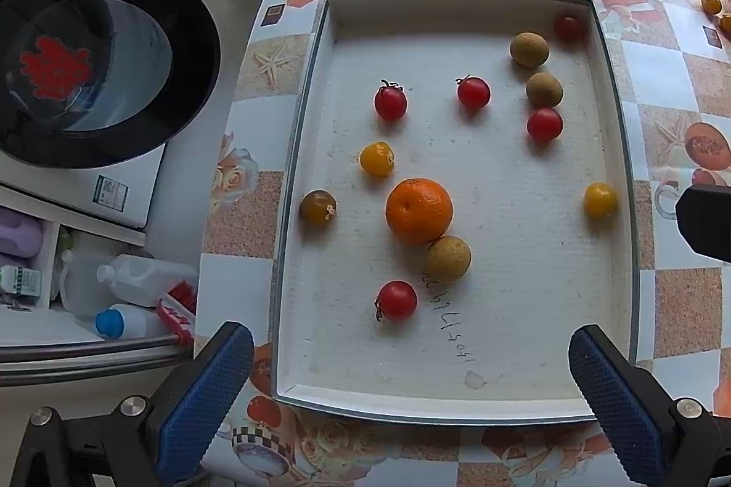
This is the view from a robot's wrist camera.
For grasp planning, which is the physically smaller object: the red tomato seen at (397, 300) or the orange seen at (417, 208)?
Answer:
the red tomato
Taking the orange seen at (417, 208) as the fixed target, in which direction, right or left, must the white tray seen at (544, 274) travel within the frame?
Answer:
left
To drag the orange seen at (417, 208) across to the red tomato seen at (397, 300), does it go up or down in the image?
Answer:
down
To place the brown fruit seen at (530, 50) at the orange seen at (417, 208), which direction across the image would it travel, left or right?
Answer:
left
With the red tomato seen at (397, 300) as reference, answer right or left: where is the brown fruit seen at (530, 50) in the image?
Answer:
right
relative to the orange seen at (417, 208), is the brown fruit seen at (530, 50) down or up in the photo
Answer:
up
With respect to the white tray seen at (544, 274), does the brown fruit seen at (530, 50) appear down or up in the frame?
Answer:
up
